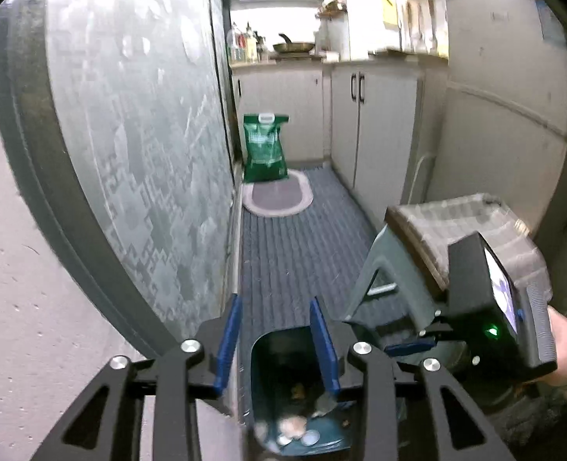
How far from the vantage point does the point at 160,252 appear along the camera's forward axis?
0.300 meters

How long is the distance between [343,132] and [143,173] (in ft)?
3.981

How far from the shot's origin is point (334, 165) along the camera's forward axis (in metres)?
1.529

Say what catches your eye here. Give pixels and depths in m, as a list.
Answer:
- teal bin (298,396): 0.495 m

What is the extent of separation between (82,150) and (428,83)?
78.6 cm

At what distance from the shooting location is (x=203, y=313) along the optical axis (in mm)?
449

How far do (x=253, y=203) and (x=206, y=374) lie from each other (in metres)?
1.222

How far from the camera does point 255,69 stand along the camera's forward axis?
1.182 m

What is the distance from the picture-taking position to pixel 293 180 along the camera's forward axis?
146.8 centimetres

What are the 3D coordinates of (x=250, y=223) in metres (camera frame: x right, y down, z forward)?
(-0.158, -0.034, 1.133)

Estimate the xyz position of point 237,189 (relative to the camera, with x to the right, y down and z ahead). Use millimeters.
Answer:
(-235, -213, 1213)

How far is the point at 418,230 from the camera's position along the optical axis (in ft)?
1.002

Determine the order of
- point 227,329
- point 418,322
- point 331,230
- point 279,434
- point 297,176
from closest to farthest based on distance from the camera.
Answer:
point 227,329
point 418,322
point 279,434
point 331,230
point 297,176

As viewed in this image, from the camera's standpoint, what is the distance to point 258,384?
371 millimetres

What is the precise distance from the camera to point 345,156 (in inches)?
50.73

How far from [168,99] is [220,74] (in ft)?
2.343

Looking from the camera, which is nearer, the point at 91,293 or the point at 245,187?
the point at 91,293

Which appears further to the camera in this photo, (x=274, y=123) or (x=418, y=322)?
(x=274, y=123)
